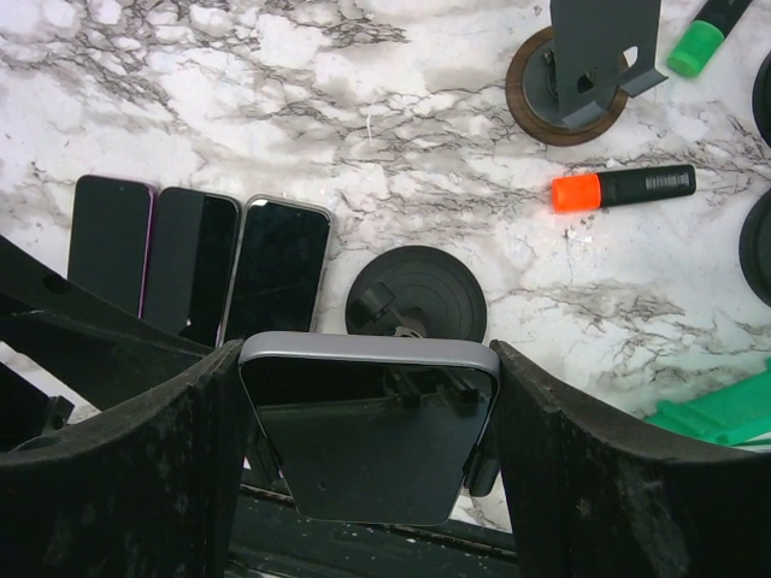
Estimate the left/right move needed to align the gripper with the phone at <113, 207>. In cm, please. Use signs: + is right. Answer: -22.3
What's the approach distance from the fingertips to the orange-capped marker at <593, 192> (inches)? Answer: 8.0
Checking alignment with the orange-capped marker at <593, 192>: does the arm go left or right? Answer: right
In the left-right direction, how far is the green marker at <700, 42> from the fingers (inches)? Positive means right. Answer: 9.3
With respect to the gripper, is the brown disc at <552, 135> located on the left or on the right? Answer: right
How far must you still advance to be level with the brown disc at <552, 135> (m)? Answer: 0.246
